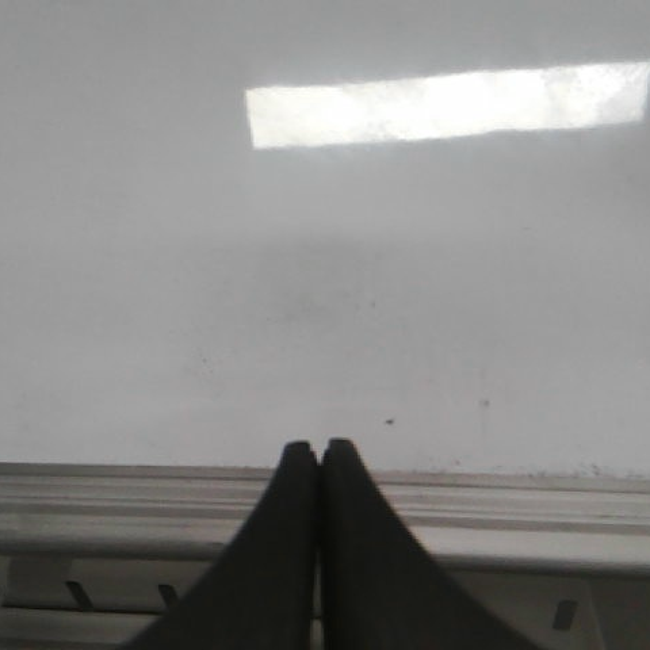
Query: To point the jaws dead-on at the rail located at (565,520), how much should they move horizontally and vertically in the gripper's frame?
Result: right: 6.1 centimetres / down: 3.9 centimetres
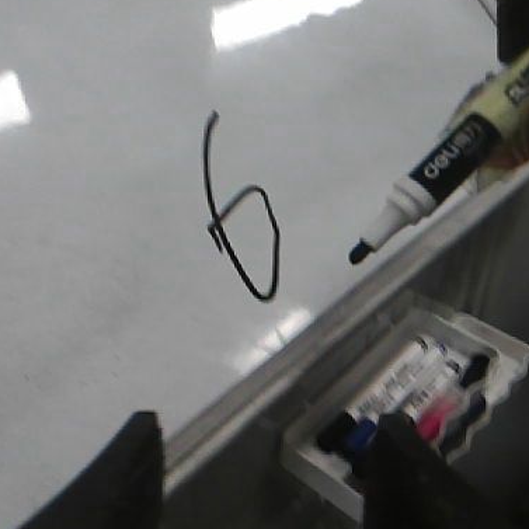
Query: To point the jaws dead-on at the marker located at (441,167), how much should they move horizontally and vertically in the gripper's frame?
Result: right: 5.2 centimetres / up: 2.8 centimetres
